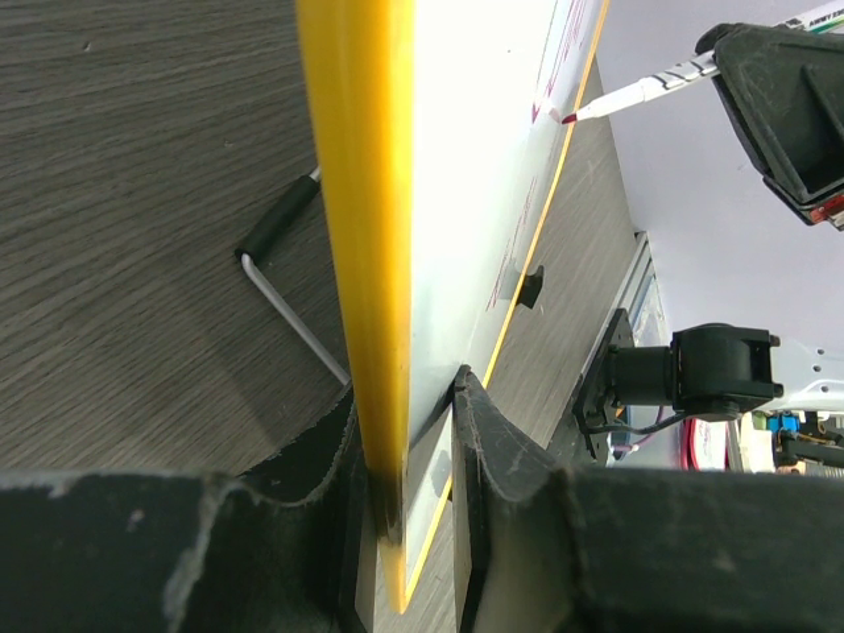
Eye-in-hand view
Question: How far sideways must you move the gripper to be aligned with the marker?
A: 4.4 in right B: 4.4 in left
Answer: A

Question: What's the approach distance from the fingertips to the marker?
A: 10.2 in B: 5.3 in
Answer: B

